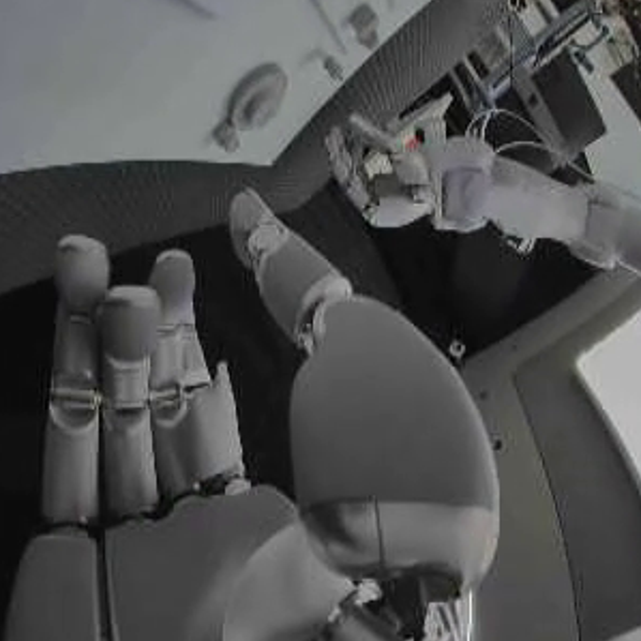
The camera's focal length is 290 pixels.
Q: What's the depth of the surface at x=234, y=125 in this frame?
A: 0.229 m
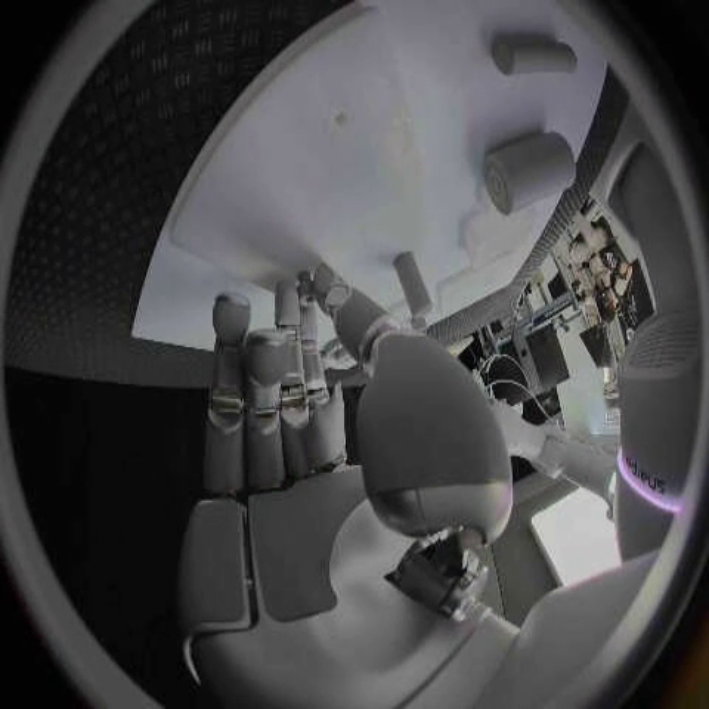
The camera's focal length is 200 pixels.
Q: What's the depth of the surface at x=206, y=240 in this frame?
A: 0.077 m
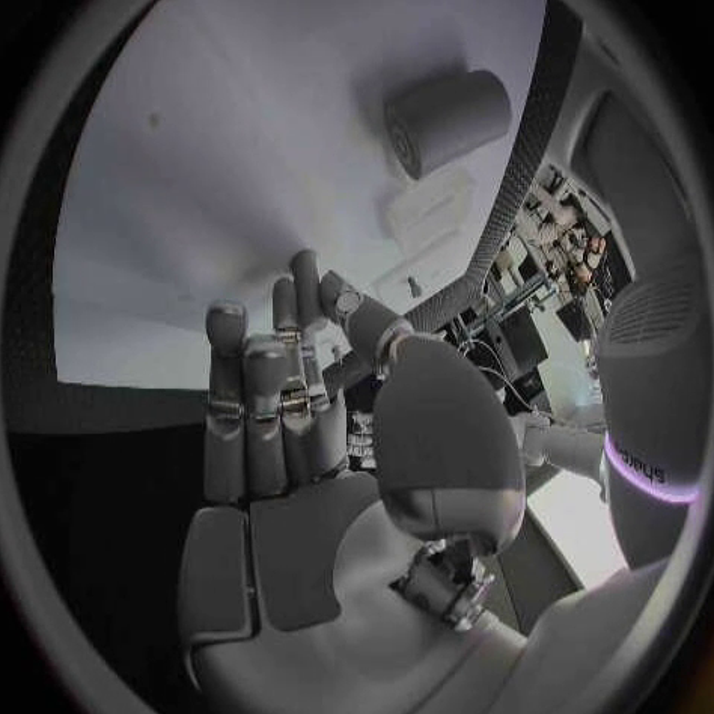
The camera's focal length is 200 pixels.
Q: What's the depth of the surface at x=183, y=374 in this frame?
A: 0.157 m
